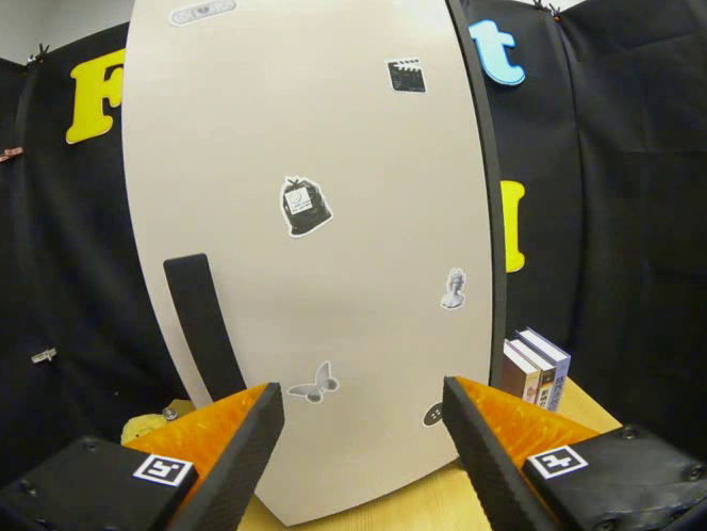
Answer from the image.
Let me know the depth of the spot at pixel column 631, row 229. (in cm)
76.6
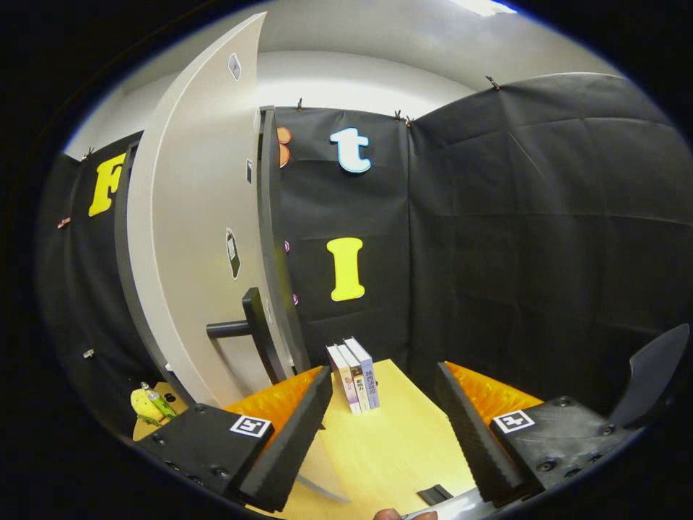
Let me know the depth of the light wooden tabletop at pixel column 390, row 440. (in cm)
45.6
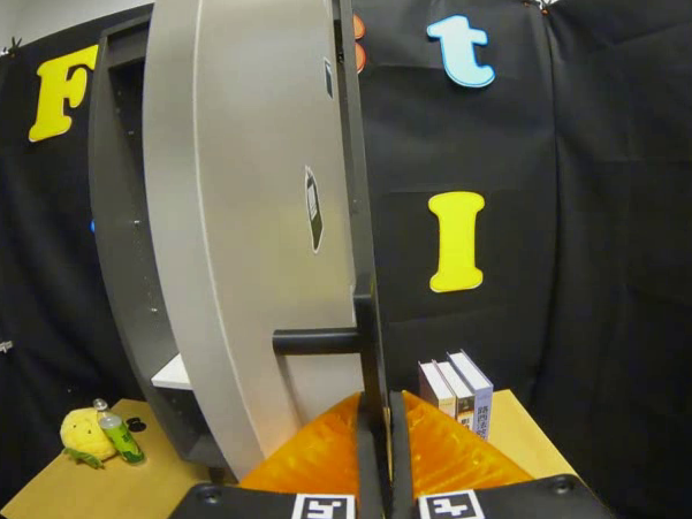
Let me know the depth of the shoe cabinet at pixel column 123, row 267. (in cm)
48.2
